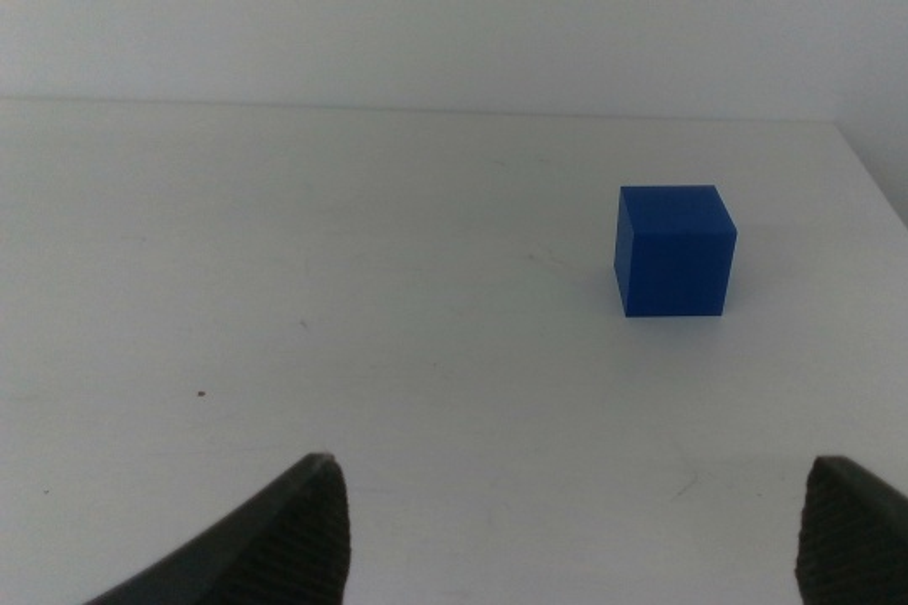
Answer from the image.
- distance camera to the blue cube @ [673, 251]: 37 cm
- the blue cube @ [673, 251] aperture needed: 6 cm
